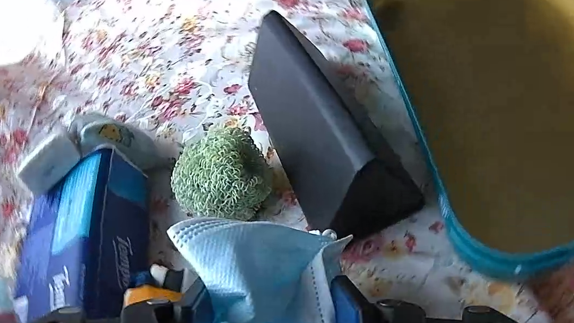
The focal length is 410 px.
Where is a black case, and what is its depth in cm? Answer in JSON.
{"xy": [352, 186], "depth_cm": 17.7}
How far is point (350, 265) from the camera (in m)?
0.210
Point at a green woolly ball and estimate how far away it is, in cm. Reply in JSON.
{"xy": [222, 176], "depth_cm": 22.2}
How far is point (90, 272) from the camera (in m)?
0.220
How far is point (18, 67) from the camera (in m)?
0.567
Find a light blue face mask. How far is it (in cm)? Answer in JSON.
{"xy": [267, 274], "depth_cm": 13.4}
